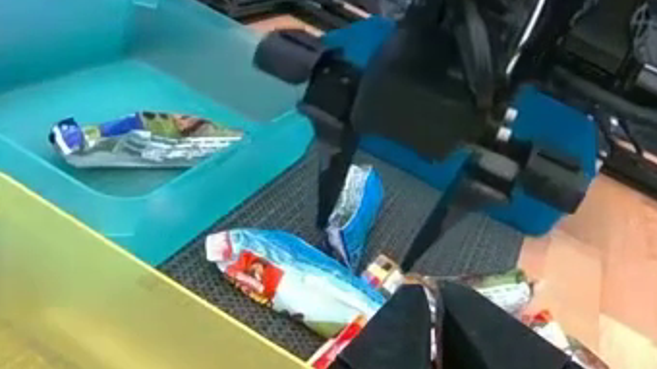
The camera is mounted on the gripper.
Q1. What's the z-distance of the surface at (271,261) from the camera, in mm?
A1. The camera is 334 millimeters from the surface at (271,261).

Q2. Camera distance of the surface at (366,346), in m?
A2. I'd say 0.08 meters.

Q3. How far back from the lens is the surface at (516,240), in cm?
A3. That's 51 centimeters.

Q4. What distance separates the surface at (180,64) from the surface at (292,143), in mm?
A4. Best guess: 140 millimeters.

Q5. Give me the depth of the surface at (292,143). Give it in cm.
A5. I'd estimate 44 centimeters.

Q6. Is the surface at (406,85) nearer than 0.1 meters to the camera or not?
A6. No.

